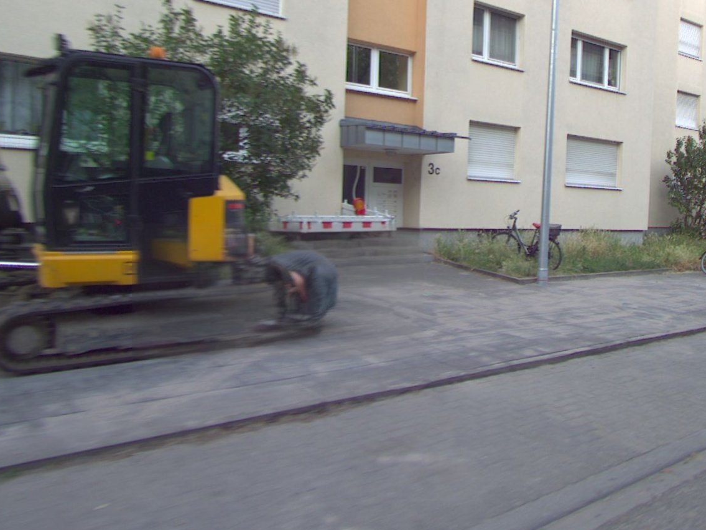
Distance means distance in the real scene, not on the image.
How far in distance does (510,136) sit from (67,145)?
12.0 metres

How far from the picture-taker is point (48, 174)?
5.32 metres

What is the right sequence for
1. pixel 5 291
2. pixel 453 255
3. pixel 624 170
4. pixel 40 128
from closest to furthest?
pixel 40 128
pixel 5 291
pixel 453 255
pixel 624 170

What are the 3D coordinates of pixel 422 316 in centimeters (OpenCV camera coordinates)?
(89, 63, 781)

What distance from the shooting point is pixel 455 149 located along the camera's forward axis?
14268 millimetres

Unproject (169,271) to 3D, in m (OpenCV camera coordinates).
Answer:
(-1.63, 0.05, 5.85)

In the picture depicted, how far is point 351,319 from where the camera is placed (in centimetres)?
653

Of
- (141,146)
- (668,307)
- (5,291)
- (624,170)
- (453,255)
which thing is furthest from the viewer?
(624,170)

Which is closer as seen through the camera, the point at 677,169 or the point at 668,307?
the point at 668,307

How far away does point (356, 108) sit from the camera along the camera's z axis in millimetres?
13279

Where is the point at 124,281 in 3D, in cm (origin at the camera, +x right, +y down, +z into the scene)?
(-196, 13, 570)

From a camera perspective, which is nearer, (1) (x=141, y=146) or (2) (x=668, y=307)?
(1) (x=141, y=146)

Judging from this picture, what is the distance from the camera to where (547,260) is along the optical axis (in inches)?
447

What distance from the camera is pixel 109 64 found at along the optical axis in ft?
18.0

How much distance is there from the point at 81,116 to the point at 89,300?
147 cm

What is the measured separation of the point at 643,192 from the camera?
58.7 feet

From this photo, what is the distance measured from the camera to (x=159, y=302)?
20.8ft

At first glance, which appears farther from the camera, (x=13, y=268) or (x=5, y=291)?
(x=5, y=291)

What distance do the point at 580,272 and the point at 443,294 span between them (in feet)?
13.6

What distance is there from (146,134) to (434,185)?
28.0 feet

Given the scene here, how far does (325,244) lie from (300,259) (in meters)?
0.30

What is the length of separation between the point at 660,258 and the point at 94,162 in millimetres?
13137

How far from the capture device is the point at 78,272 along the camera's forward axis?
217 inches
